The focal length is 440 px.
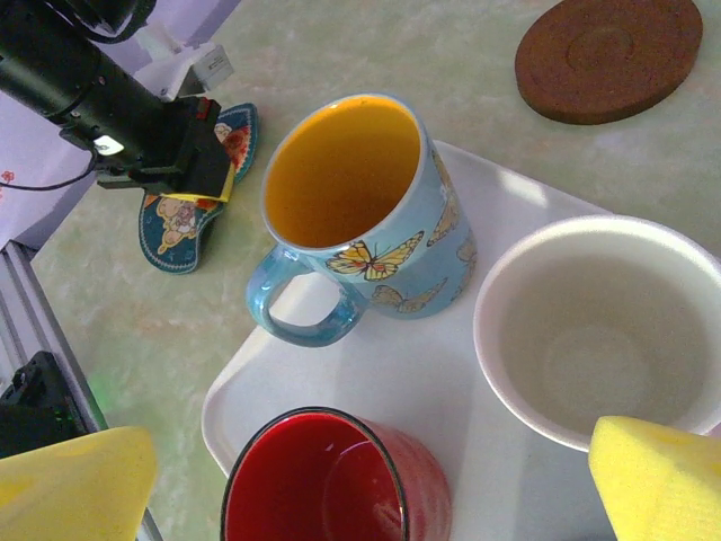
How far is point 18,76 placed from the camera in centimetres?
24.1

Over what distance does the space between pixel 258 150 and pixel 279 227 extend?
237 mm

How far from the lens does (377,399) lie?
0.898 ft

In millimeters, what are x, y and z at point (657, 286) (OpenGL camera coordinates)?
(111, -6, -164)

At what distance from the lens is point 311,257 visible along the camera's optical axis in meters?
0.19

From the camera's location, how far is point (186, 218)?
0.42 m

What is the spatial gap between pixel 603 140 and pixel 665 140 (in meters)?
0.03

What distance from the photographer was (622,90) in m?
0.27

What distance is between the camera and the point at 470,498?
23.2cm

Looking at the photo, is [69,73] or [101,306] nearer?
[69,73]

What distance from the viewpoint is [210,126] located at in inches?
12.94

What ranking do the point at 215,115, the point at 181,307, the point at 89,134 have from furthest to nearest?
1. the point at 181,307
2. the point at 215,115
3. the point at 89,134

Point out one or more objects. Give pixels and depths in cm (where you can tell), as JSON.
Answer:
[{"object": "red cup", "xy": [327, 485], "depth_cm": 25.4}, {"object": "tray", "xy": [371, 372], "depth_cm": 28.2}, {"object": "white cup", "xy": [596, 338], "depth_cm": 22.8}, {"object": "butterfly cup", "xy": [371, 225]}, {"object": "bear coaster", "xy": [187, 221], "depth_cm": 41.7}]

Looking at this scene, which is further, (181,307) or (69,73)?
(181,307)

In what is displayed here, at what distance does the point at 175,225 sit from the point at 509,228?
31.3cm

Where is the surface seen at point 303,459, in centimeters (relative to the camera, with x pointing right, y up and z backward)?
(-3.1, -9.8, -22.9)

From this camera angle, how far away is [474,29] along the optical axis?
35.5 centimetres

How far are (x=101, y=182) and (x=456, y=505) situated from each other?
33.6cm
